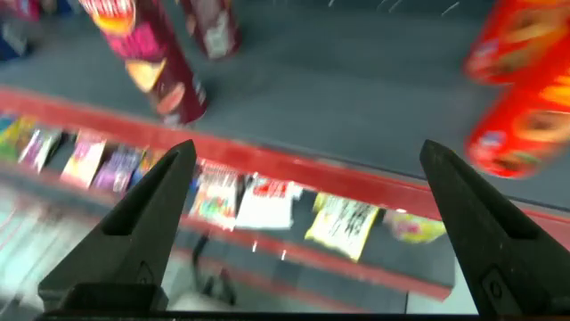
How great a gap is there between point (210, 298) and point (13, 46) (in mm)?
974

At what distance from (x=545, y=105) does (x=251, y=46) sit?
35.7cm

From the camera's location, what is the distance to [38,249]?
4.168 feet

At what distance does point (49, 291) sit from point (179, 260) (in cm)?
126.7

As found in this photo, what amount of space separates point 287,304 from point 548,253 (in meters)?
1.17

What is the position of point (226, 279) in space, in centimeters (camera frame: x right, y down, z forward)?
(-23.4, 45.8, 114.1)

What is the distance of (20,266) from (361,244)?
1452 millimetres

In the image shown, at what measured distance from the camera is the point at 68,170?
864mm

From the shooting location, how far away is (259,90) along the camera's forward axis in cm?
38.8

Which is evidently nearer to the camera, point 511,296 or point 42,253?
point 511,296

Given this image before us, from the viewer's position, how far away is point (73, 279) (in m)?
0.07

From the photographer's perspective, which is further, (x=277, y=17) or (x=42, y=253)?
(x=42, y=253)

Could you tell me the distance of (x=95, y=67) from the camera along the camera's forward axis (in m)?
0.45

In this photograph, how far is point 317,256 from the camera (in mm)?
695

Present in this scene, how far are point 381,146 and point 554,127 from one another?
142 mm

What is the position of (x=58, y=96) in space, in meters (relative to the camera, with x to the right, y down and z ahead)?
(-0.330, -0.095, 0.417)

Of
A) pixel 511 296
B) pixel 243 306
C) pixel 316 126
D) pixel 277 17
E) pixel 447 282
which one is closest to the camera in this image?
pixel 511 296

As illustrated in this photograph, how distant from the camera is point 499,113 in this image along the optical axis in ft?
0.86

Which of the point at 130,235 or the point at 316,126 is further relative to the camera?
the point at 316,126

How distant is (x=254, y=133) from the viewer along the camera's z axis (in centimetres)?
35.0

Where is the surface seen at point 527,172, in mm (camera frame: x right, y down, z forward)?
(232, 9, 281)

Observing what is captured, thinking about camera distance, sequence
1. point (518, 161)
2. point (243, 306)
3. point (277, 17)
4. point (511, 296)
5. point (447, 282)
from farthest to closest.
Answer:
1. point (243, 306)
2. point (447, 282)
3. point (277, 17)
4. point (518, 161)
5. point (511, 296)

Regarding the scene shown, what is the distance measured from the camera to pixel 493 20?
32.2 centimetres
